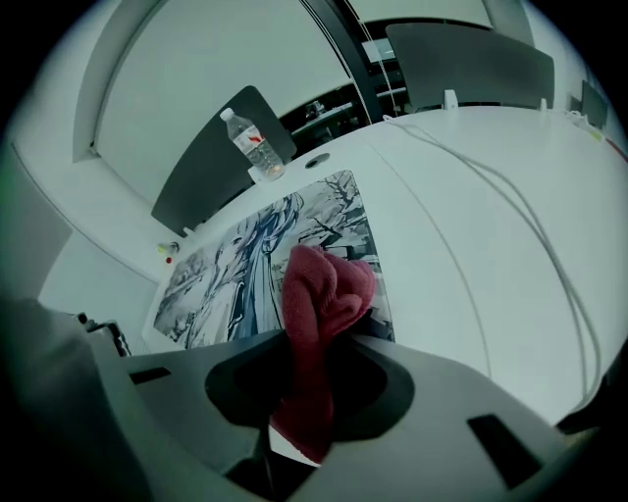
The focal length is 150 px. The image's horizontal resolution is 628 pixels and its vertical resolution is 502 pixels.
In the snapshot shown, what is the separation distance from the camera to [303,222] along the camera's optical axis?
0.211 metres

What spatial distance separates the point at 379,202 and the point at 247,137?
0.350 meters

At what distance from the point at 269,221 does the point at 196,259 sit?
12.72 inches

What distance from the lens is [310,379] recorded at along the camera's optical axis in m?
0.082

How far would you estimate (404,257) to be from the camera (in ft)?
0.378

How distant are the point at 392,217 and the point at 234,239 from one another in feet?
1.009

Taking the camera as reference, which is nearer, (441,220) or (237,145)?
(441,220)

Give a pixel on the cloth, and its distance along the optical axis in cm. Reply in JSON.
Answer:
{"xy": [318, 294], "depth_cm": 9.3}

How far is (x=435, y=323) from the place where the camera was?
80mm

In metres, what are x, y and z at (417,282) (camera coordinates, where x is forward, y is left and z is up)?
(0.100, -0.080, -0.023)

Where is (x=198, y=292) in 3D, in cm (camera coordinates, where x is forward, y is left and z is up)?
(27.0, 25.0, -8.7)

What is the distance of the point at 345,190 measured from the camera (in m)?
0.205

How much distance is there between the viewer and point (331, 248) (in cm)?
16.0

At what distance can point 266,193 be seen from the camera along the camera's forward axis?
1.204ft

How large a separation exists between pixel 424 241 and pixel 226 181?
0.589 meters

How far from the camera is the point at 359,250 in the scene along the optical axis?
0.141 meters

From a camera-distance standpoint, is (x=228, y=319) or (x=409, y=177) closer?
(x=409, y=177)

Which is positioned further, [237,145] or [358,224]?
[237,145]
